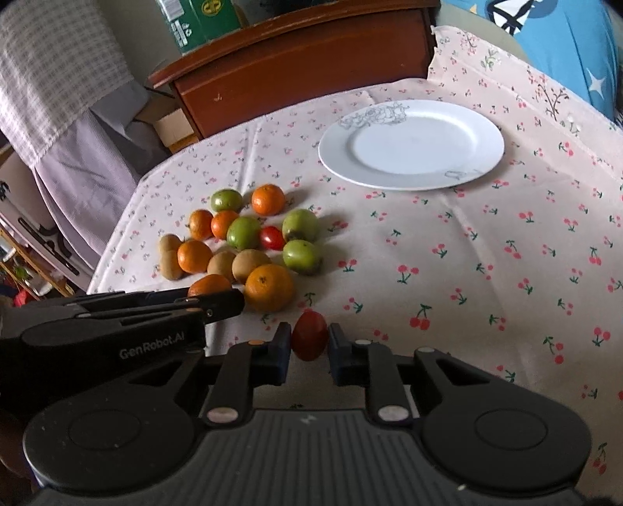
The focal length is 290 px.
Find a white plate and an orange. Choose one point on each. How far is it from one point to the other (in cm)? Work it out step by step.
White plate: at (403, 144), depth ≈ 28.2 cm
Orange: at (269, 289), depth ≈ 18.6 cm
Gap in the image plane ≈ 19.2 cm
Depth gap = 28.2 - 18.6 = 9.6 cm
Total distance = √(gap in the image plane² + depth gap²) = √(19.2² + 9.6²) = 21.5 cm
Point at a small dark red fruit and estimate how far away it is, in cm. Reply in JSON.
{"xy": [310, 334], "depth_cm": 13.2}
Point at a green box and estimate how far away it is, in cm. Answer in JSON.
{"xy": [221, 20], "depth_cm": 30.6}
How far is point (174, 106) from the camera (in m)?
0.69
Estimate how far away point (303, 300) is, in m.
0.20
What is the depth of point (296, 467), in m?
0.04
